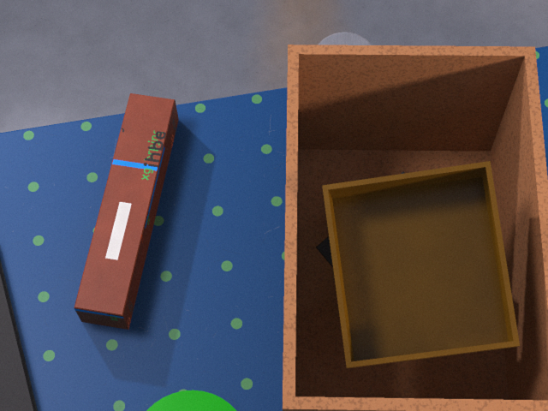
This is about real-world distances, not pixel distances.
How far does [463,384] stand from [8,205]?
17.56 inches

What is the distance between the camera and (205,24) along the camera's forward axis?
201.5 centimetres

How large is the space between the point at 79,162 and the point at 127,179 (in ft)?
0.249

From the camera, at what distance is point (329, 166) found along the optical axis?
102.9cm

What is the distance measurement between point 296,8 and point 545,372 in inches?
52.39

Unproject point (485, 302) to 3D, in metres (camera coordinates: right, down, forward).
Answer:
(0.161, 0.074, 0.835)

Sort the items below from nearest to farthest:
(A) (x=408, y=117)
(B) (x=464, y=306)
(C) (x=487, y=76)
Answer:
1. (B) (x=464, y=306)
2. (C) (x=487, y=76)
3. (A) (x=408, y=117)

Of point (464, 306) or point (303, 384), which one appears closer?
point (464, 306)

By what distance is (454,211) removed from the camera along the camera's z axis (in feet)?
2.785

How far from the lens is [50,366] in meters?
0.955

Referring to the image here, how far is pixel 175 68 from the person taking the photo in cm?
197.7

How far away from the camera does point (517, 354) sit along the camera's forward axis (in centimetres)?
89.7

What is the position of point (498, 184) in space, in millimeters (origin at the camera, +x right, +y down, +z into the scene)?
(203, -19, 989)

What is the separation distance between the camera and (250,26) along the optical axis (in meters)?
2.012

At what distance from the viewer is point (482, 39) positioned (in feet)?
6.538

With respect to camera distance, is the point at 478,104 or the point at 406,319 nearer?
the point at 406,319

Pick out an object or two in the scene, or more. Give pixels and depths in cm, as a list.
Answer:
- tray (419, 265): 84.6 cm

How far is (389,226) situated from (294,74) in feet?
0.474
